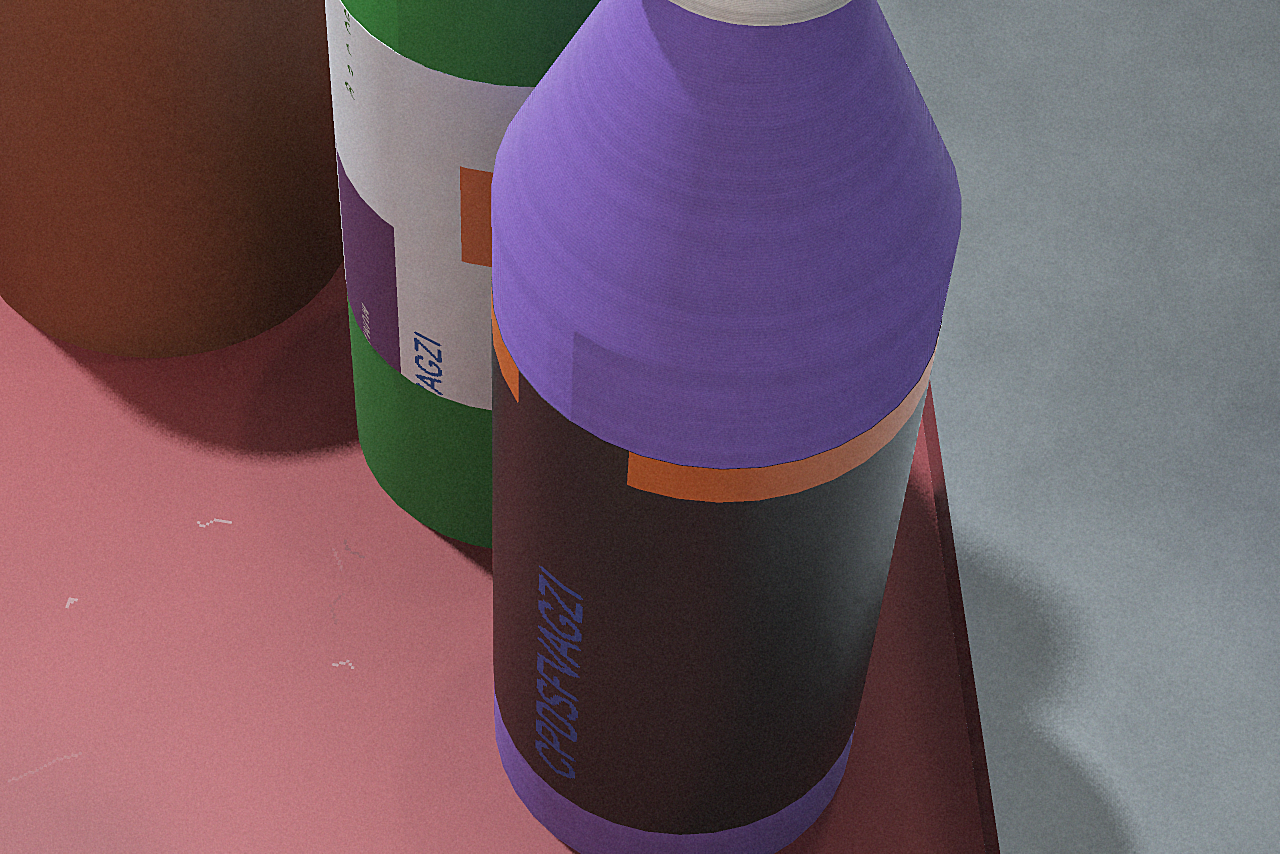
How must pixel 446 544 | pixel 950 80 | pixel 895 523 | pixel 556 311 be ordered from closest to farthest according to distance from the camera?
pixel 556 311
pixel 895 523
pixel 446 544
pixel 950 80

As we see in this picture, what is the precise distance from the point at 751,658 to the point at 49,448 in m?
0.157

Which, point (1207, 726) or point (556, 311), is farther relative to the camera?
point (1207, 726)

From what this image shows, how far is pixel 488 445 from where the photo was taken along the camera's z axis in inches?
17.04

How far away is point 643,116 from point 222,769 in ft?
0.556

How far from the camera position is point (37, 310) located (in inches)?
18.77

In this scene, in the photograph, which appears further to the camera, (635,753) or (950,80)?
(950,80)

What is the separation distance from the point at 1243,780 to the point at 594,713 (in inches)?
4.37

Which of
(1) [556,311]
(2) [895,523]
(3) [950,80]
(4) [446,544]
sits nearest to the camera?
(1) [556,311]

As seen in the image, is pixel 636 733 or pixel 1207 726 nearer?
pixel 636 733

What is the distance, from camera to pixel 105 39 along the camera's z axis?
0.414m

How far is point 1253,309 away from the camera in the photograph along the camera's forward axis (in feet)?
1.582

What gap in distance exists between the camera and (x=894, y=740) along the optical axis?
1.435 feet

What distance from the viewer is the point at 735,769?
39.4cm

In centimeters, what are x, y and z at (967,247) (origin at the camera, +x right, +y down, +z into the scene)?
(6.1, -3.3, 48.8)

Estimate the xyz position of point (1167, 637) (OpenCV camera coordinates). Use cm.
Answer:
(8.8, 3.5, 43.9)

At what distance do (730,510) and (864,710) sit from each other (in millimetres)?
112

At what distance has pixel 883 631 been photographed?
45.0 cm

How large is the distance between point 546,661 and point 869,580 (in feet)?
0.161

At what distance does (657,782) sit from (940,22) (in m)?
0.193

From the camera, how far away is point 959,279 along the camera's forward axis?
0.483m

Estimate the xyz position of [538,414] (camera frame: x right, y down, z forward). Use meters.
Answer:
(-0.013, -0.002, 0.340)

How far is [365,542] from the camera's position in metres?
0.457
